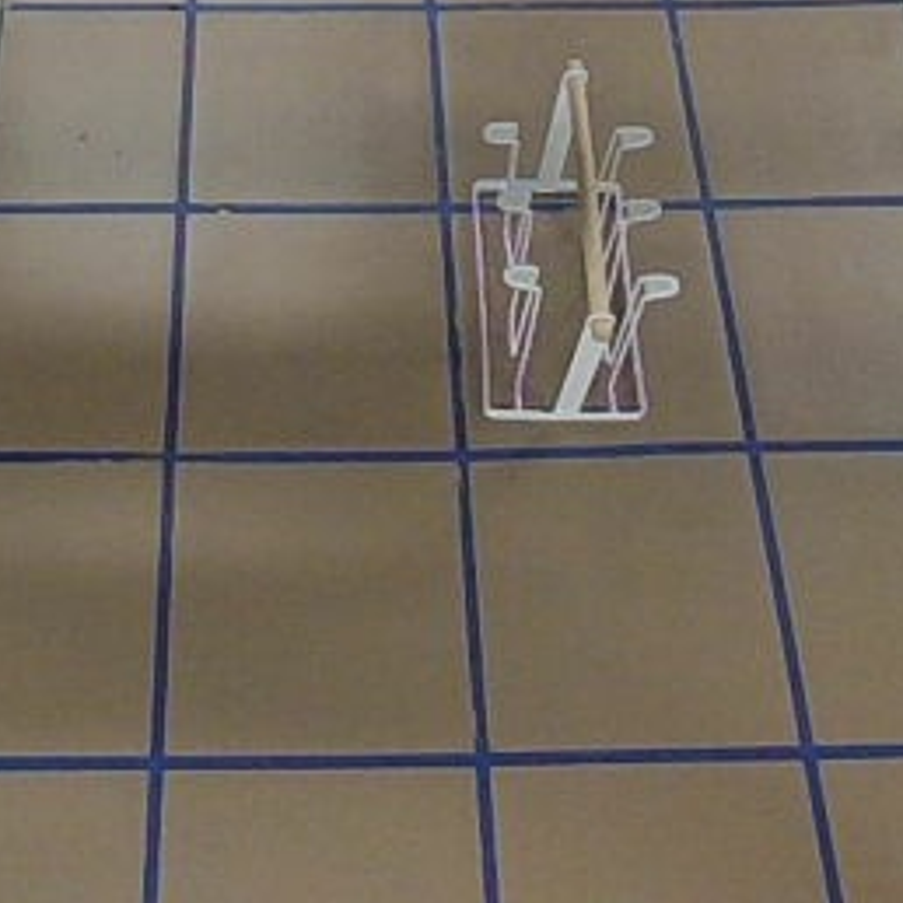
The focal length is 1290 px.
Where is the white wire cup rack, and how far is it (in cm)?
(561, 309), 111.2 cm
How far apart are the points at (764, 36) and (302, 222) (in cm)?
50.2
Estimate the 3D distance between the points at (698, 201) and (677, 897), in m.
0.581
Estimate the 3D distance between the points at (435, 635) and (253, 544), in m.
0.158
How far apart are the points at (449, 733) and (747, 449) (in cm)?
33.9
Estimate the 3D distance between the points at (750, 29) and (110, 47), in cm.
63.3
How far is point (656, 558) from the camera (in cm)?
101.6
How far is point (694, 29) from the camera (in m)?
1.275
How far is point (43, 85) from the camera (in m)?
1.253
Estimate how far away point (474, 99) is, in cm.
123.4
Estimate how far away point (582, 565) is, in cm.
101.3
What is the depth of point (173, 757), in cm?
94.5
